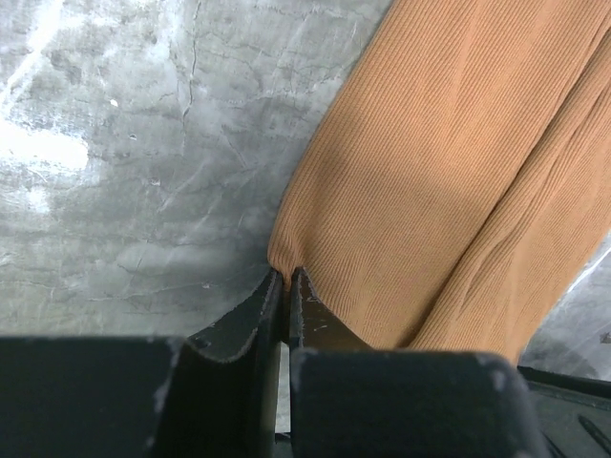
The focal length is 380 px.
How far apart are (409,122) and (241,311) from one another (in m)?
0.095

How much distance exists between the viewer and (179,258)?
0.136 meters

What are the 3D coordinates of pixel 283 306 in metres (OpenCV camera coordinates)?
(-0.006, 0.020, 0.101)

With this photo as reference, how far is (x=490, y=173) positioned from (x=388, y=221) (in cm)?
5.2

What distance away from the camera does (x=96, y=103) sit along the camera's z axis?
109 millimetres

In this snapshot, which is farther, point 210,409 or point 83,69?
point 83,69

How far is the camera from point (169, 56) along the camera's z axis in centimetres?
11.0

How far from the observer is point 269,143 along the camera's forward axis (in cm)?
13.1

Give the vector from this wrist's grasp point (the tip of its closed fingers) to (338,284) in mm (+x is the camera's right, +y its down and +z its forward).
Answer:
(20, 4, 5)

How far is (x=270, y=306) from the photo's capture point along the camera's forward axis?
3.98 inches

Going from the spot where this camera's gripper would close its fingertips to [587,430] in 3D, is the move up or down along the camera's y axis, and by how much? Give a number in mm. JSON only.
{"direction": "down", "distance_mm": 82}

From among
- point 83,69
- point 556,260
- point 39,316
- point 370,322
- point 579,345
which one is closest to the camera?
point 83,69

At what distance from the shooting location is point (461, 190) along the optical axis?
0.161 meters

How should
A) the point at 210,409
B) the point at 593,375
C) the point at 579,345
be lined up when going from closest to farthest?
the point at 210,409
the point at 579,345
the point at 593,375

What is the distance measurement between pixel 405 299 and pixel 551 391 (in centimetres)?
9.9

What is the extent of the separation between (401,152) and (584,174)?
10.5 cm

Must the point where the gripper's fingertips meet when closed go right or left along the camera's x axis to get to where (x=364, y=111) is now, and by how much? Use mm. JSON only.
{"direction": "right", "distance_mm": 28}

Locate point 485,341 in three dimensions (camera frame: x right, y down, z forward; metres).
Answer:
(0.098, 0.059, 0.201)

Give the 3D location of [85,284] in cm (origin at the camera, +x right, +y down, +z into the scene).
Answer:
(-7.5, 1.8, 12.8)

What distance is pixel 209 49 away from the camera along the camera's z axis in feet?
0.372

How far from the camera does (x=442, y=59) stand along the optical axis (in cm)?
13.7

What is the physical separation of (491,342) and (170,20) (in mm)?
210

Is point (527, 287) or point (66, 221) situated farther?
point (527, 287)

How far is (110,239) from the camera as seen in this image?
0.125 meters

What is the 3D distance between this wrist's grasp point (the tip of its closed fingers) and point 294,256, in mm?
9

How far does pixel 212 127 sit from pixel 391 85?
6.5 cm

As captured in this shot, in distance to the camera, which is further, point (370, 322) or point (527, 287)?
point (527, 287)
